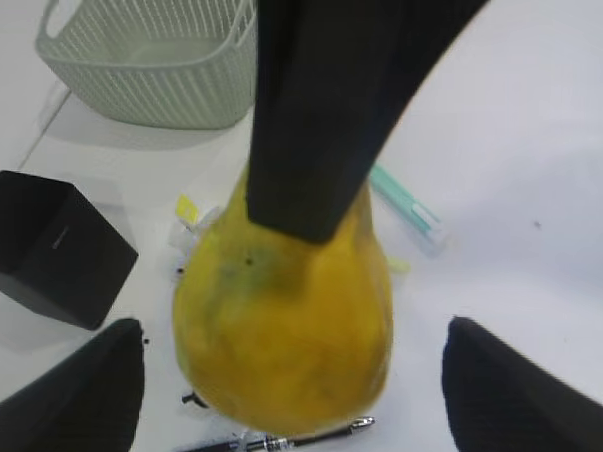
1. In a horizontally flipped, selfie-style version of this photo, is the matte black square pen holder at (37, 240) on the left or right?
right
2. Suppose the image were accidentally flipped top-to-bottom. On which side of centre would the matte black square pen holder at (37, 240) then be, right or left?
left
